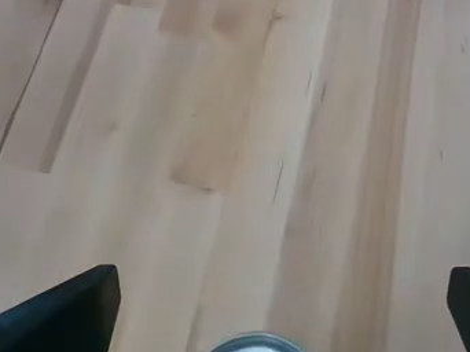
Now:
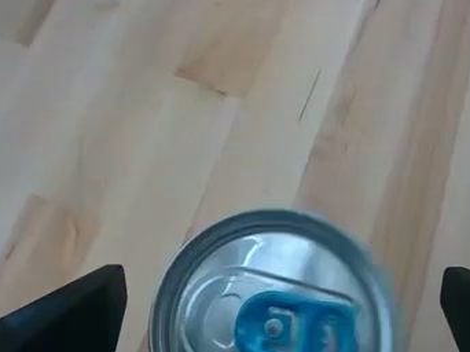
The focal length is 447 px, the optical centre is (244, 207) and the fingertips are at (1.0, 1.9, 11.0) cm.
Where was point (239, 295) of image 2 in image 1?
out of view
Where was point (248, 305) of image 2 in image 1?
out of view
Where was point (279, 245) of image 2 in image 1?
out of view
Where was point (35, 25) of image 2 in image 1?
[52, 152]
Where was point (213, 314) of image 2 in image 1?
out of view
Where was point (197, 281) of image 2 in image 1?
out of view
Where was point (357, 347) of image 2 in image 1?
out of view
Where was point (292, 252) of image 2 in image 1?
out of view
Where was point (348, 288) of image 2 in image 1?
out of view
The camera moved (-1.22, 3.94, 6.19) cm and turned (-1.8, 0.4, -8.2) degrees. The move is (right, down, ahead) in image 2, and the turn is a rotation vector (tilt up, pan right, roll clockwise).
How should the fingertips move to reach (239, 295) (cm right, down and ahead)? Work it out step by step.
Same point in image 1: out of view, so can't triangulate
Depth by eye: about 9.3 cm
Right of the camera = (x - centre x) * depth / focal length = (239 - 244) * 9.3 / 447 = -0.1 cm
Down from the camera = (y - centre y) * depth / focal length = (295 - 207) * 9.3 / 447 = 1.8 cm
Offset = (right, down, depth) - fingertips = (-0.1, 1.8, 9.3) - (1.0, 1.9, 11.0) = (-1.1, -0.1, -1.7) cm
Would the fingertips close on that exact spot? yes
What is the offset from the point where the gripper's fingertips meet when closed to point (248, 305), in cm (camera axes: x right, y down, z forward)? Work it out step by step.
Same point in image 1: out of view, so can't triangulate
Depth by eye: about 9.2 cm
Right of the camera = (x - centre x) * depth / focal length = (248 - 244) * 9.2 / 447 = 0.1 cm
Down from the camera = (y - centre y) * depth / focal length = (305 - 207) * 9.2 / 447 = 2.0 cm
Offset = (right, down, depth) - fingertips = (0.1, 2.0, 9.2) - (1.0, 1.9, 11.0) = (-0.9, 0.1, -1.8) cm
Would the fingertips close on that exact spot? yes
